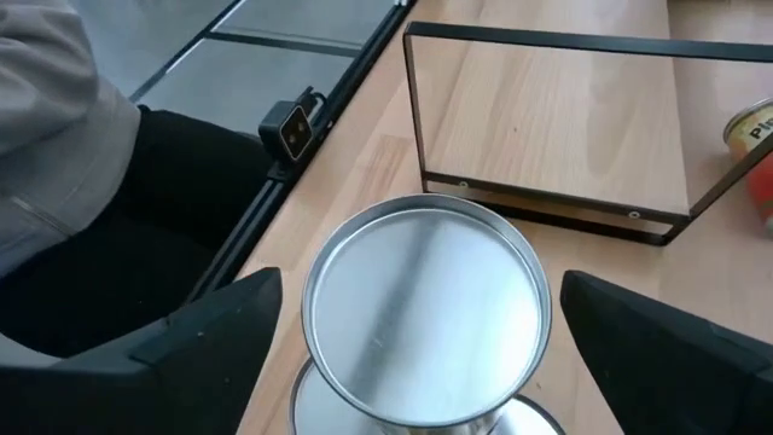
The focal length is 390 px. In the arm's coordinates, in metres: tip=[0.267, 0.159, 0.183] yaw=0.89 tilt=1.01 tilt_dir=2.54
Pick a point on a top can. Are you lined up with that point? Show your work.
Top can: at (423, 319)
Where the gripper would land, going straight down: (426, 292)
Offset right in the picture ~ -0.001 m
Offset up in the picture ~ -0.008 m
Picture right, in the arm's axes = (cos(yaw), sin(yaw)) = (cos(0.89), sin(0.89)) = (0.629, 0.777)
Picture up, in the arm's axes = (-sin(yaw), cos(yaw)) = (-0.777, 0.629)
Move = offset right * picture right + offset up * picture up = -0.001 * (0.629, 0.777) + (-0.008) * (-0.777, 0.629) = (0.006, -0.006) m
Target = tip + move = (0.267, 0.159) + (0.006, -0.006) = (0.273, 0.153) m
Distance to move = sqrt(0.006**2 + (-0.006)**2) = 0.008 m
Lined up (within 0.02 m)? 0.008 < 0.02, so yes
